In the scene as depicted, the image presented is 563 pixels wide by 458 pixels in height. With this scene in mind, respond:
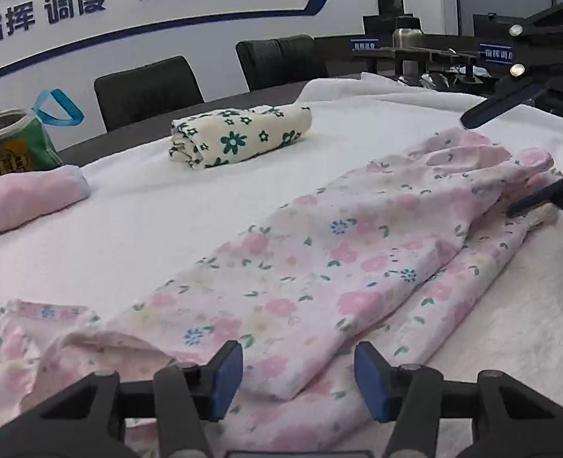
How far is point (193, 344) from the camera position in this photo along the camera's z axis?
17.5 cm

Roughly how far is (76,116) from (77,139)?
5.923 ft

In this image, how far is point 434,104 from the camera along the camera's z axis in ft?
2.226

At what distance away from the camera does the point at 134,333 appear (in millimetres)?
178

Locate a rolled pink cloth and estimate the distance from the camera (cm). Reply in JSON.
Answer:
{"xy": [30, 199], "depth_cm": 40.7}

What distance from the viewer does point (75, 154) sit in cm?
76.7

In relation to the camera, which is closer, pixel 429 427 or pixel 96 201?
pixel 429 427

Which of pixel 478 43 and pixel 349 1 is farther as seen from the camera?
pixel 349 1

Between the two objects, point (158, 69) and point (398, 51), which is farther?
point (158, 69)

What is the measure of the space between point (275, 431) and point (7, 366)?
0.467ft

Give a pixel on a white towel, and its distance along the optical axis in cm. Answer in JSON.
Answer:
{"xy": [138, 224], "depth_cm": 34.7}

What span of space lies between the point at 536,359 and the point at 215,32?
118.61 inches

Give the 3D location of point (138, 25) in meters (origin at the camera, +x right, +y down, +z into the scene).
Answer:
(-1.014, -1.452, 2.250)

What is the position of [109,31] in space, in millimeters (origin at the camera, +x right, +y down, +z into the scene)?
(-1188, -1374, 2138)

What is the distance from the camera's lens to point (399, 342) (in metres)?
0.156

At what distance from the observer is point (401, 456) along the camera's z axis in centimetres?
5.6

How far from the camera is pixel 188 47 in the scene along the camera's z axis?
253.6 centimetres

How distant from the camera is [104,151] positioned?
28.59 inches

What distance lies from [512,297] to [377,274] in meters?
0.090

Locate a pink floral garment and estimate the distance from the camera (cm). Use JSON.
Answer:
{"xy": [300, 260], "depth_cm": 21.5}
